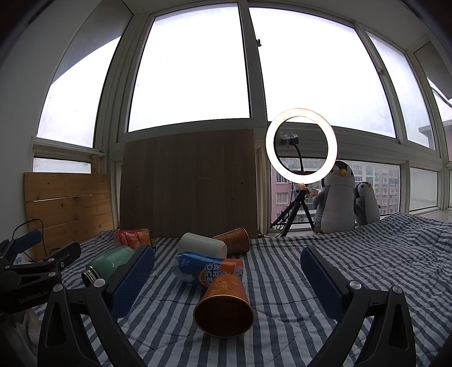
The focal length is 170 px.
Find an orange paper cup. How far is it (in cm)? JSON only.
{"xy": [236, 240], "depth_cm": 43.6}
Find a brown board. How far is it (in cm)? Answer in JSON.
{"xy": [193, 182], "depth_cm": 60.9}
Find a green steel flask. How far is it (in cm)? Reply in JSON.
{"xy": [102, 265], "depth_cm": 23.0}
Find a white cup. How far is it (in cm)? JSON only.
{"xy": [208, 246], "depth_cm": 36.4}
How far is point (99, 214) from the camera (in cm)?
60.9
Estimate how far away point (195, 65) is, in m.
0.660
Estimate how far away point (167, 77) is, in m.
0.674
